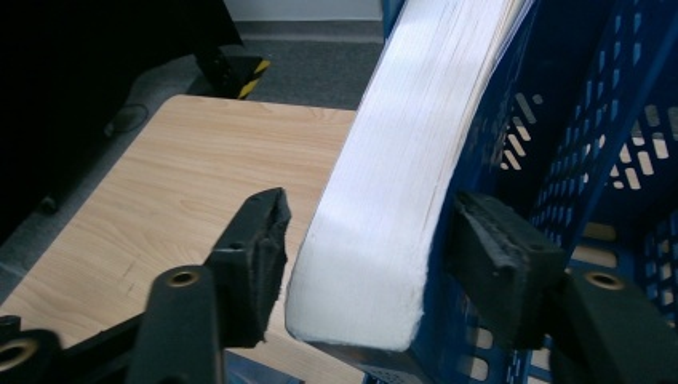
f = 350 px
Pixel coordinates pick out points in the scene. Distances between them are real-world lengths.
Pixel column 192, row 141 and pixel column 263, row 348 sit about 31.8 centimetres from each other.
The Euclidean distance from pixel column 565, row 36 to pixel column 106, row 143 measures 181.0 centimetres.
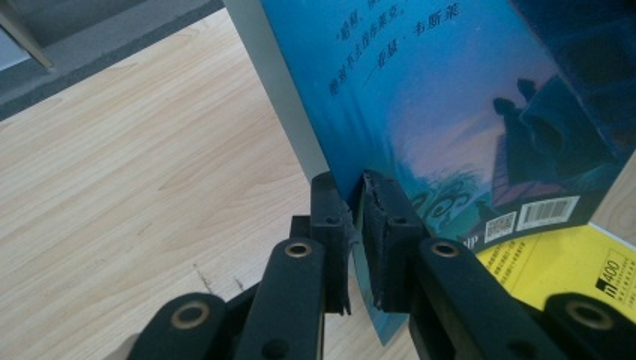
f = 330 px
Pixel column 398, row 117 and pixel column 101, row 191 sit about 29.3 centimetres from each other.
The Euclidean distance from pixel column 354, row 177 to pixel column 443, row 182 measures 6.6 centimetres.
